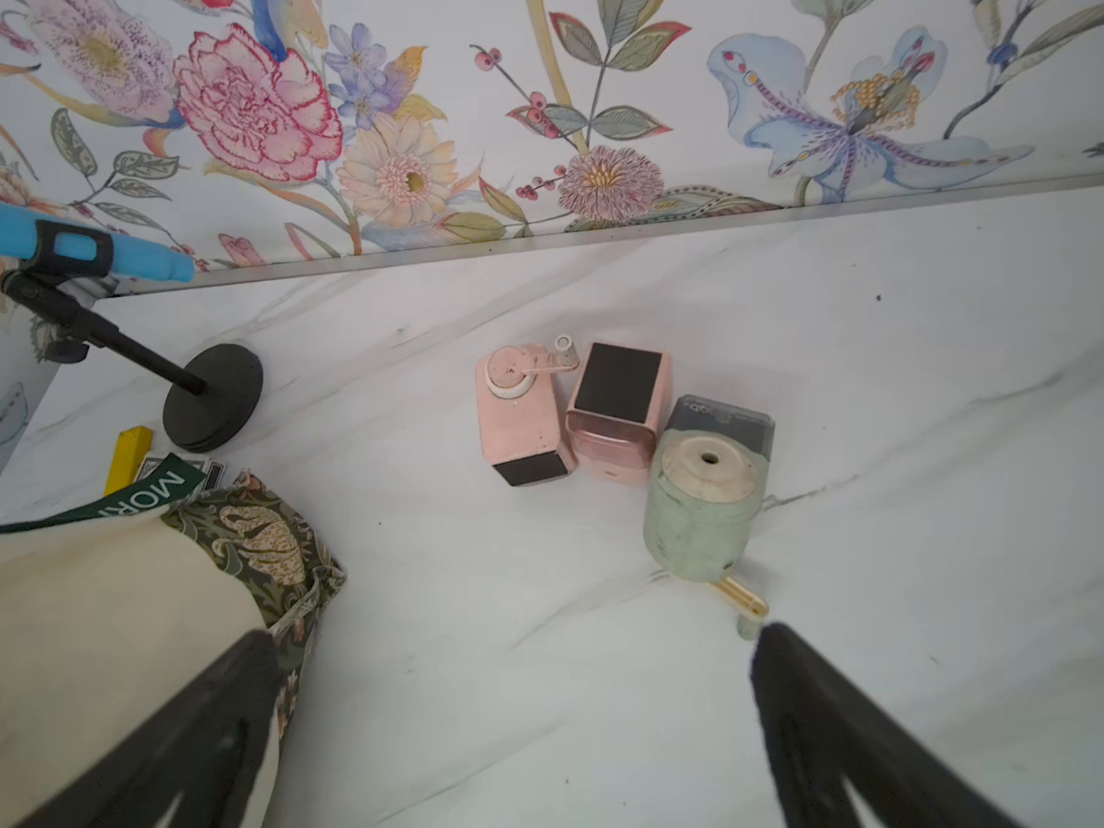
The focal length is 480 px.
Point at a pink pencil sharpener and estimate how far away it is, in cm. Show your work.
Position in the image: (621, 398)
Edges: (571, 398), (661, 423)
Apparent size = sqrt((661 - 571)^2 + (423 - 398)^2) = 93 px
True size ≈ 5.2 cm
Distance = focal length * true size / apparent size = 480 * 5.2 / 93 = 26.8 cm
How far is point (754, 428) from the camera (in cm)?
27.8
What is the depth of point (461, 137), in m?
0.388
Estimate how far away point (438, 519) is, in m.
0.370
